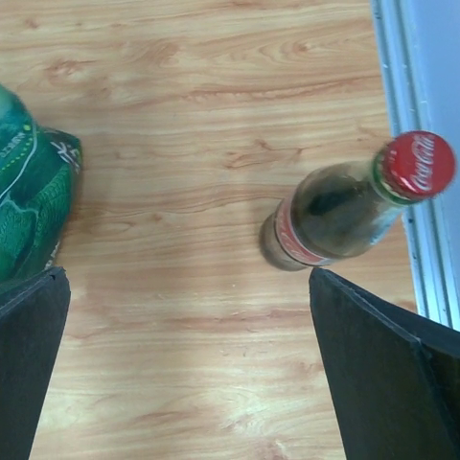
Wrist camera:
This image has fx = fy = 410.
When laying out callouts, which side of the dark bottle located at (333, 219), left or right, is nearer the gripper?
left
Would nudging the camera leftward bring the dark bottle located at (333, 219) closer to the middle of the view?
no
